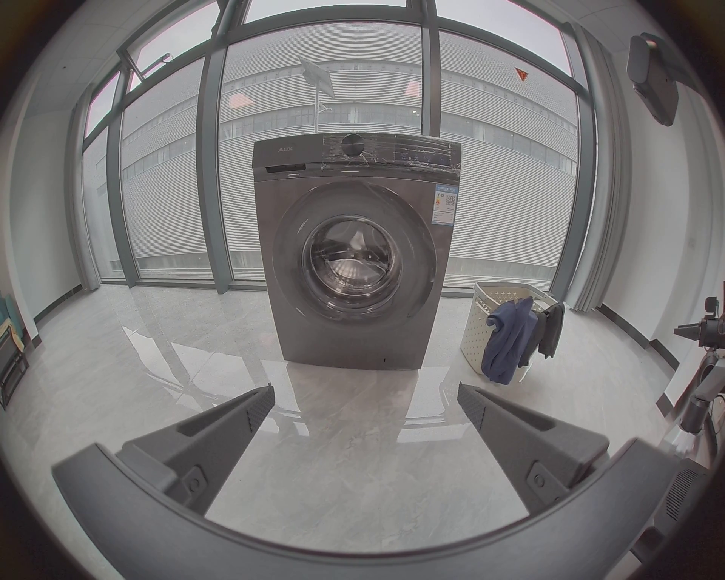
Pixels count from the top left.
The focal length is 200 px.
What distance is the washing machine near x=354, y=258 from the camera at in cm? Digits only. 58.4
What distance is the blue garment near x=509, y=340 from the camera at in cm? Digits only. 57.8
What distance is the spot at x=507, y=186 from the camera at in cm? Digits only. 110.8
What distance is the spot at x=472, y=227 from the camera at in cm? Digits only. 125.8
